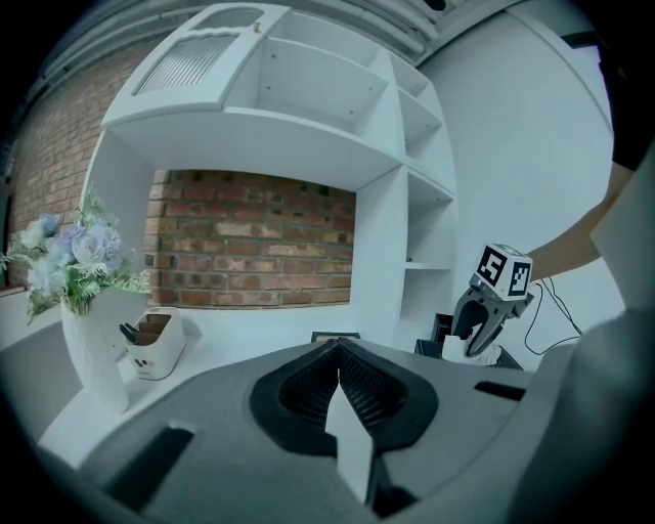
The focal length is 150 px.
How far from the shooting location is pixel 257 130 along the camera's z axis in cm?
22.9

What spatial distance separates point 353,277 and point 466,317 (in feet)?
1.143

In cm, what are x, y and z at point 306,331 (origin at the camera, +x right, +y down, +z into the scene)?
(-7.8, 22.2, 47.1)

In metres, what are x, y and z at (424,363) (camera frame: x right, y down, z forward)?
(0.049, 0.053, 0.065)

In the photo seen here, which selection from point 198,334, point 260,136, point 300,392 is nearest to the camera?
point 300,392

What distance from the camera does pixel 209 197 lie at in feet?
1.338

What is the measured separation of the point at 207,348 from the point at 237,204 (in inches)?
17.28

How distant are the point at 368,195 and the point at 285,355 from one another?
47.7cm

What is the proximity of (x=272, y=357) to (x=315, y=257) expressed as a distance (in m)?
0.492

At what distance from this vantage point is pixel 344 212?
59.5 centimetres

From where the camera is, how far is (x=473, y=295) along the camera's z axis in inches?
9.25

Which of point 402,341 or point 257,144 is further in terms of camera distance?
point 402,341

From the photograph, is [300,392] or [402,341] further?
[402,341]

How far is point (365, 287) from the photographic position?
1.518 feet

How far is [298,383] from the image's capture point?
62mm

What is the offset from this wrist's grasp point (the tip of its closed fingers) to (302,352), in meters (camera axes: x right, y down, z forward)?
(-0.025, 0.002, -0.023)

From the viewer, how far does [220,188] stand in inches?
16.49

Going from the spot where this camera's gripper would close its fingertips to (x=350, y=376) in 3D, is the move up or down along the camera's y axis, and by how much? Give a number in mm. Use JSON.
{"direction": "down", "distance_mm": 19}

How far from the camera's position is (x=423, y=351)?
247mm

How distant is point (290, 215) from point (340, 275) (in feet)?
0.971

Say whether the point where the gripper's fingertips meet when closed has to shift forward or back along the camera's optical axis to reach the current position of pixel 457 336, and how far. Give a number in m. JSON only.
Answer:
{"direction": "forward", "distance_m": 0.126}

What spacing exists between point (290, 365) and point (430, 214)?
642 millimetres

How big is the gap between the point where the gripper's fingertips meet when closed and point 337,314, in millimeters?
434

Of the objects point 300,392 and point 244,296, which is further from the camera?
point 244,296

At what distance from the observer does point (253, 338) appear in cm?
40.6

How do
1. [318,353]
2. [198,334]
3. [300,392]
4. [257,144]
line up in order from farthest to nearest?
1. [198,334]
2. [257,144]
3. [318,353]
4. [300,392]

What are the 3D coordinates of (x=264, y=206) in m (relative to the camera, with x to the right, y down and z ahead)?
(-0.222, -0.189, 0.481)
